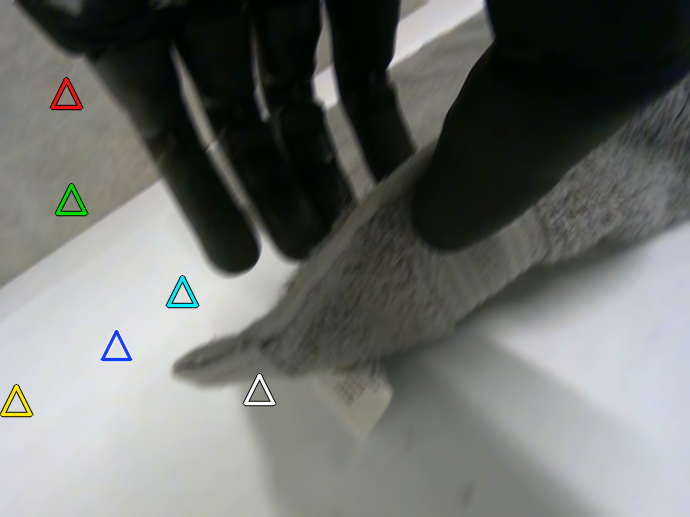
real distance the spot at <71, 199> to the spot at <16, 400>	0.35 meters
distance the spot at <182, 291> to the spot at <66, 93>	0.40 meters
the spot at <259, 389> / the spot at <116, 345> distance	0.15 meters
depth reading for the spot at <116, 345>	0.28 meters
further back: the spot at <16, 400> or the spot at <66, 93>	the spot at <66, 93>
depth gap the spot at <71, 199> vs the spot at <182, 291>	0.27 meters
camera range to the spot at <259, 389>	0.18 meters
